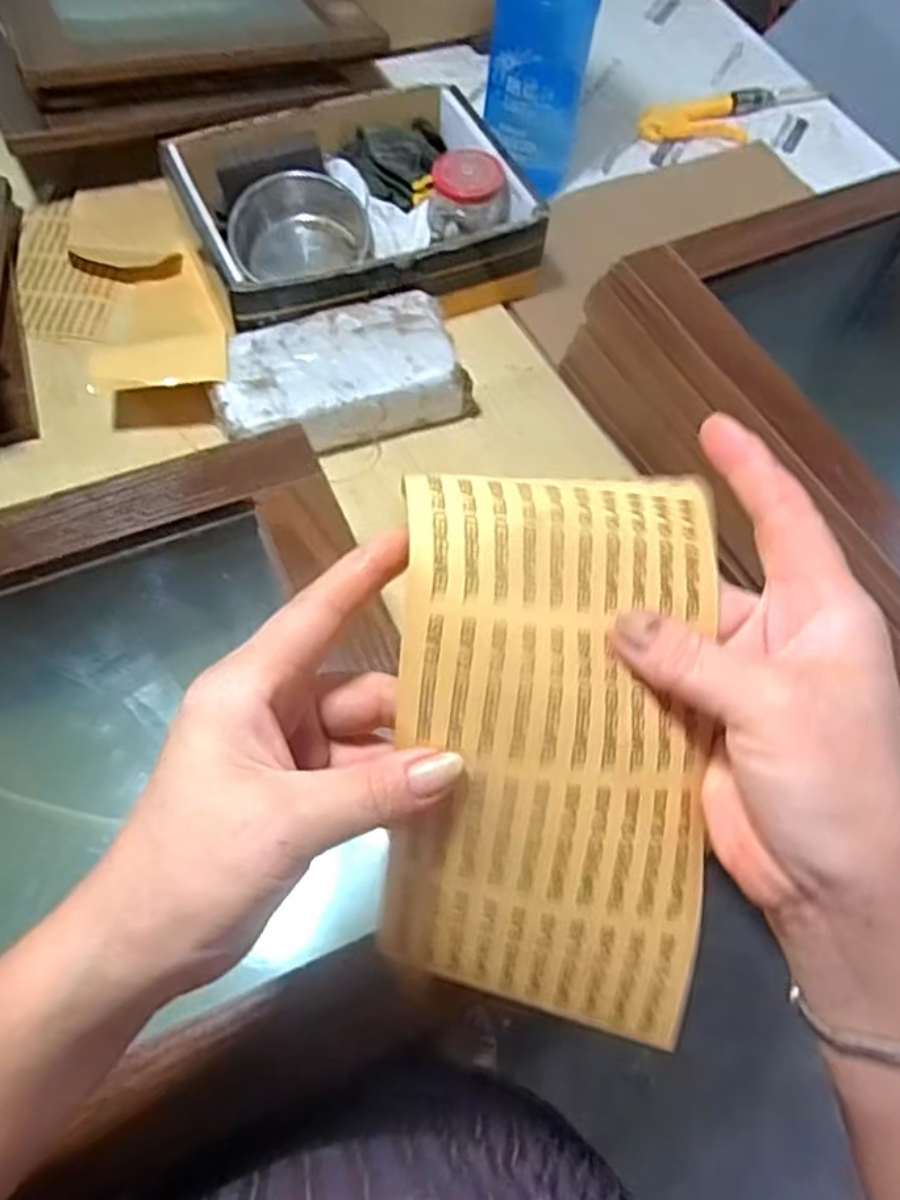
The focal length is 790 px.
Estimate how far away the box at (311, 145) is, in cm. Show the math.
Opposite edges: (200, 250), (548, 208)
Physical size across the line of sight ≈ 32.9 cm
Size in pixels = √((548 - 200)² + (250 - 208)²) = 351 px
Depth = focal length × physical size / size in pixels = 790 × 32.9 / 351 = 74.0 cm
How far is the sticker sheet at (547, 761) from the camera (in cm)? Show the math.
Opposite edges: (580, 481), (551, 1016)
Physical size across the line of sight ≈ 18.0 cm
Size in pixels = √((580 - 551)² + (1016 - 481)²) = 536 px
Depth = focal length × physical size / size in pixels = 790 × 18.0 / 536 = 26.5 cm
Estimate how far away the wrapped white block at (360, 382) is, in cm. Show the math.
Opposite edges: (216, 412), (458, 352)
Physical size across the line of sight ≈ 21.4 cm
Size in pixels = √((458 - 216)² + (412 - 352)²) = 249 px
Depth = focal length × physical size / size in pixels = 790 × 21.4 / 249 = 67.9 cm
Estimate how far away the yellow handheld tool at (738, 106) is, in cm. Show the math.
Opposite edges: (637, 134), (823, 97)
Physical size across the line of sight ≈ 23.7 cm
Size in pixels = √((823 - 637)² + (134 - 97)²) = 190 px
Depth = focal length × physical size / size in pixels = 790 × 23.7 / 190 = 98.5 cm
